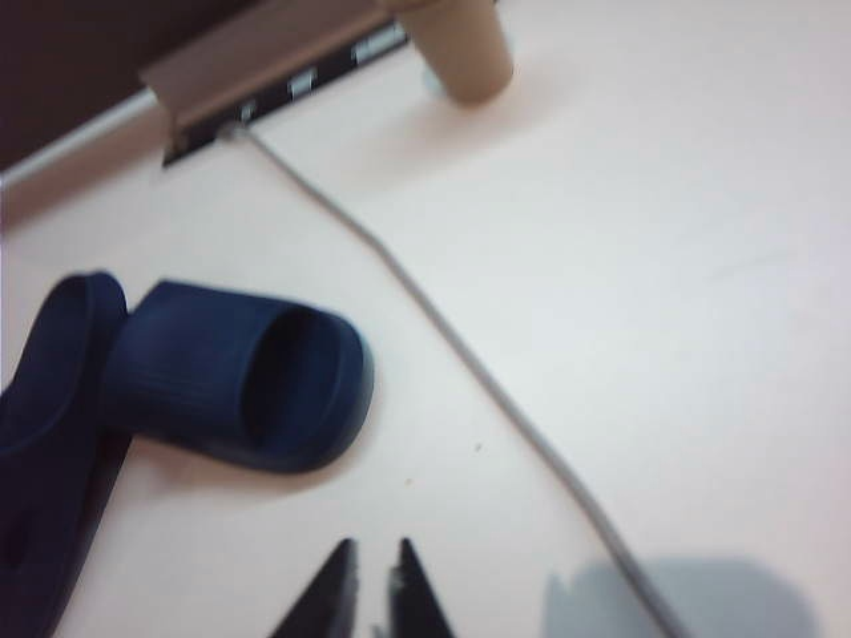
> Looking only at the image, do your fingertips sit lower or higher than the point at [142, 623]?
The fingertips are higher in the image.
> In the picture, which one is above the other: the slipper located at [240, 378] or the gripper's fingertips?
The slipper located at [240, 378] appears above the gripper's fingertips in the picture.
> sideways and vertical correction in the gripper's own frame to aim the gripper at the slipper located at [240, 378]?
Shift 10.2 centimeters left and 12.2 centimeters down.
